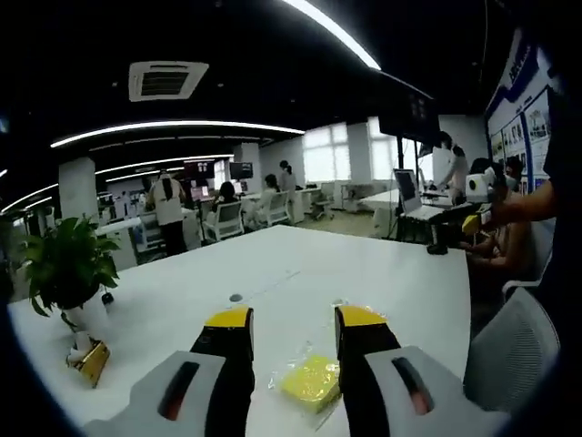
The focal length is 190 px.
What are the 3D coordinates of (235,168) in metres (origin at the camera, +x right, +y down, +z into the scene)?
(-1.162, -0.982, 3.629)

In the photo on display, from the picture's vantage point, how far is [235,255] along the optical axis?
0.84 metres

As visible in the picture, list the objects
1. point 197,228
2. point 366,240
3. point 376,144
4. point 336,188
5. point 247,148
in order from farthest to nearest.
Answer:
point 247,148 > point 336,188 > point 376,144 > point 197,228 > point 366,240

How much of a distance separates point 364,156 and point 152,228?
5.04 metres

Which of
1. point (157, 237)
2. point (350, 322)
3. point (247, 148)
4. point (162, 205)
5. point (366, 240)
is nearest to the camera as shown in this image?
point (350, 322)

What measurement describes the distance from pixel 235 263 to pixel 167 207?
6.670ft

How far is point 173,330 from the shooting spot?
348 mm

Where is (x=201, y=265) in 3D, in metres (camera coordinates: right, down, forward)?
(-0.402, 0.203, 0.749)

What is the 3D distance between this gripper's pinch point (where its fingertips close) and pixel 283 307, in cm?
38.8

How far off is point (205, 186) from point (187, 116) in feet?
5.35

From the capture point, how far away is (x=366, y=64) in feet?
5.76

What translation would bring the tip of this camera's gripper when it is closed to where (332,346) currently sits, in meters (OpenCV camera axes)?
(0.078, 0.204, 0.193)

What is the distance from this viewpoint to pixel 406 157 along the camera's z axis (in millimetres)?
4000

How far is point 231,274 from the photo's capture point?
26.03 inches

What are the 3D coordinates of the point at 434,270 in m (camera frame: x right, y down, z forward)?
(0.474, 0.178, 0.510)

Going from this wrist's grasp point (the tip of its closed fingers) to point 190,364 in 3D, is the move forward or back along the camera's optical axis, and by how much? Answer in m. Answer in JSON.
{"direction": "back", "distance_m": 0.077}

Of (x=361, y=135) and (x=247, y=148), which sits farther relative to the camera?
(x=247, y=148)

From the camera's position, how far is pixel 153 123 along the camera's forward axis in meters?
2.65

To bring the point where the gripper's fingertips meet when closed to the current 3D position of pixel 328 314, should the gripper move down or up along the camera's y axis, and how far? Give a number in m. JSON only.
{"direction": "down", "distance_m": 0.182}

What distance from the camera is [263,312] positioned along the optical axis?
1.462ft

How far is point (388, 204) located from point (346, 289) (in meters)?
1.78

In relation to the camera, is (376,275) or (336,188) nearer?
(376,275)

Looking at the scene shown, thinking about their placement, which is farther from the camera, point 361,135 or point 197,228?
point 361,135

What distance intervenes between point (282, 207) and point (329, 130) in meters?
3.33

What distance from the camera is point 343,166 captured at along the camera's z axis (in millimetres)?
5188

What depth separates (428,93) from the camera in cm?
246.9

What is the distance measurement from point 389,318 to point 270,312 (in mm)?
292
